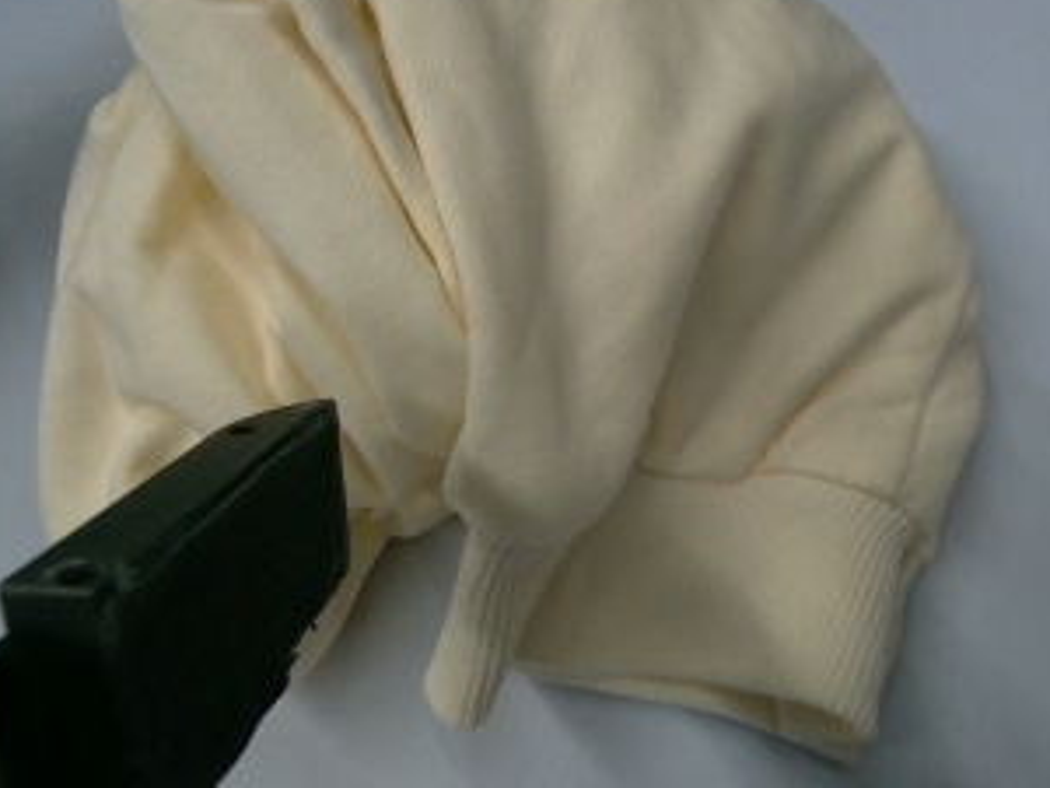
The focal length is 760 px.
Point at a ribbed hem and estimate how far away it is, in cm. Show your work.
Location: (719, 607)
Edges: (694, 704), (756, 478)
Size in pixels = √((756 - 694)² + (704 - 478)²) = 234 px
Actual size ≈ 4.0 cm
Distance = focal length × actual size / size in pixels = 760 × 4.0 / 234 = 13.0 cm
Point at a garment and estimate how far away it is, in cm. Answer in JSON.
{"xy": [502, 194], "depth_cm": 10.3}
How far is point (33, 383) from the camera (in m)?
0.218
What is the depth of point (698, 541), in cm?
13.3
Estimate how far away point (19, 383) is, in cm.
21.9
